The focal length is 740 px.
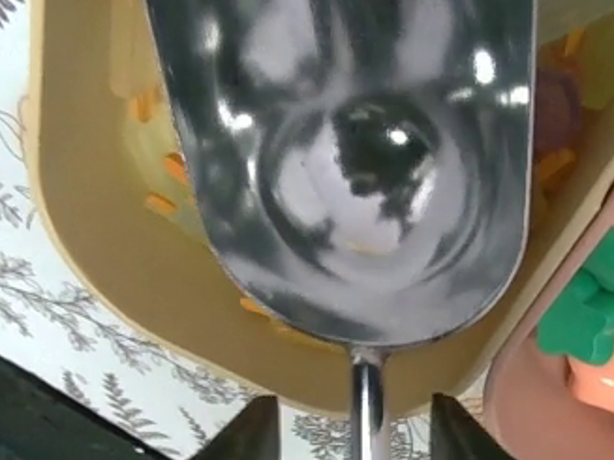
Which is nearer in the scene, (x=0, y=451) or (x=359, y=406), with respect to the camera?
(x=359, y=406)

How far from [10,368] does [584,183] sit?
243 mm

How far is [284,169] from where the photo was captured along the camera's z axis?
0.118 meters

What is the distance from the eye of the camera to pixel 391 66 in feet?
0.346

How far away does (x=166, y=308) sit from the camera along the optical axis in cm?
17.7

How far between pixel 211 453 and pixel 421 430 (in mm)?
132

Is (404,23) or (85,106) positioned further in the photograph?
(85,106)

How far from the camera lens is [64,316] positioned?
0.257 m

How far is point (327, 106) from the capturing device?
0.111 m

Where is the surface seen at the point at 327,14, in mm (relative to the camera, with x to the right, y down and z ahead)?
(3, -29, 104)

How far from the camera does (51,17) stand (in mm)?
137

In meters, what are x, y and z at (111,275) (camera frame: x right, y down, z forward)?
(-0.045, 0.011, 0.173)

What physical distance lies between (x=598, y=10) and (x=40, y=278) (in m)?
0.192

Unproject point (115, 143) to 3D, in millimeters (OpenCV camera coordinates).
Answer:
(-43, -19, 175)

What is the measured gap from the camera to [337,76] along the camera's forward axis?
108 mm

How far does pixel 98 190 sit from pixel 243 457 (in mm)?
88

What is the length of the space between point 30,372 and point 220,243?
191 millimetres

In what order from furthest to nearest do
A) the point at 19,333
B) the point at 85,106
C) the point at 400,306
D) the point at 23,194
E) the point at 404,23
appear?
1. the point at 19,333
2. the point at 23,194
3. the point at 85,106
4. the point at 400,306
5. the point at 404,23

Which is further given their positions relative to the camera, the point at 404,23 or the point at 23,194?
the point at 23,194

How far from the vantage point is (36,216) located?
0.233 m

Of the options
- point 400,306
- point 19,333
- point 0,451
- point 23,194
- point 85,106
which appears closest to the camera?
point 400,306

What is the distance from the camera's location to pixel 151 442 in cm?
28.4

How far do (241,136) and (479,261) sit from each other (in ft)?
0.139
